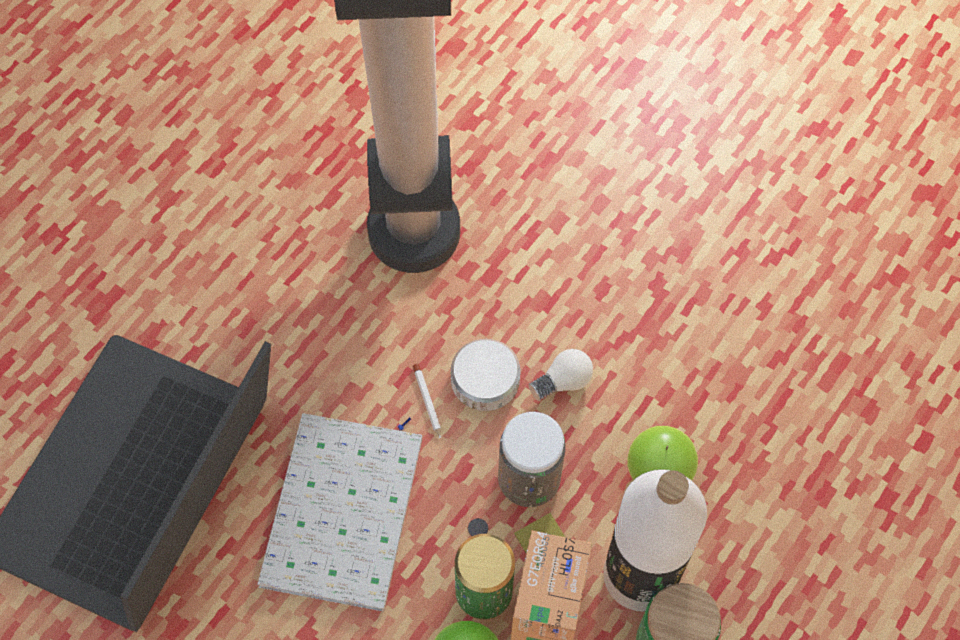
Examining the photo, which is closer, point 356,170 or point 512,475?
point 512,475

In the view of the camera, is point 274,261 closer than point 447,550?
No

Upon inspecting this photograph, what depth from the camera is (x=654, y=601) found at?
1.617 metres

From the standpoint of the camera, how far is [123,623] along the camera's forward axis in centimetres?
170.7

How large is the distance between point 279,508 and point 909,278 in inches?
33.31

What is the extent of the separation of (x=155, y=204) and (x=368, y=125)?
0.986ft

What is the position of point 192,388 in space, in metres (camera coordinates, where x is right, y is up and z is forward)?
(-0.351, -0.084, 1.833)

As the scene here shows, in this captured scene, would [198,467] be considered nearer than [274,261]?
Yes

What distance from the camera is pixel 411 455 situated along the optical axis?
5.886ft

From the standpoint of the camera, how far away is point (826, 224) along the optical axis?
1951 millimetres

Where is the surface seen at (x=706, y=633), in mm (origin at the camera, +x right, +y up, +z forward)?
(242, -335, 1602)

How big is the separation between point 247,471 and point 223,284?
0.256 m

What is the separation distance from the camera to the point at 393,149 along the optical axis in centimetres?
163.6

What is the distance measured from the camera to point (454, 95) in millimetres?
2035

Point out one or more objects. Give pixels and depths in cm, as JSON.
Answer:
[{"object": "jar", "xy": [531, 459], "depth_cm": 167.0}, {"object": "box", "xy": [550, 588], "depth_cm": 156.6}]

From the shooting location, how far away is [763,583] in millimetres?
1743

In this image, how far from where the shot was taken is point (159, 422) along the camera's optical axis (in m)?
1.813

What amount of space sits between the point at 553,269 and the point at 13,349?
0.685 m
